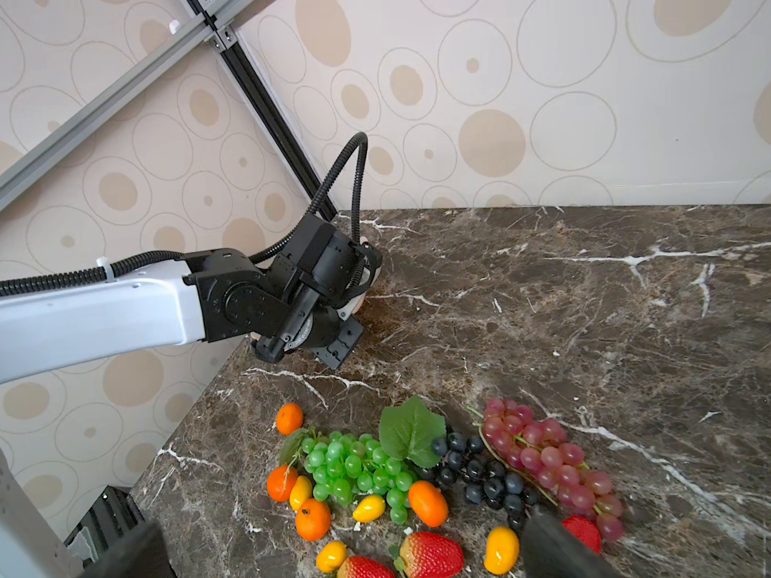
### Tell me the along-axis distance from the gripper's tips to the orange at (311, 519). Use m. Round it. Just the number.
0.23

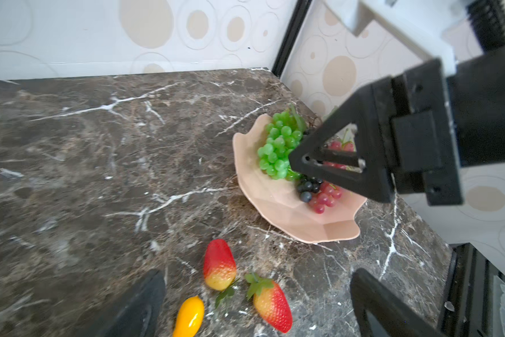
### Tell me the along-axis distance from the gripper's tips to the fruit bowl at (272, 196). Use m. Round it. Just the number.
0.24

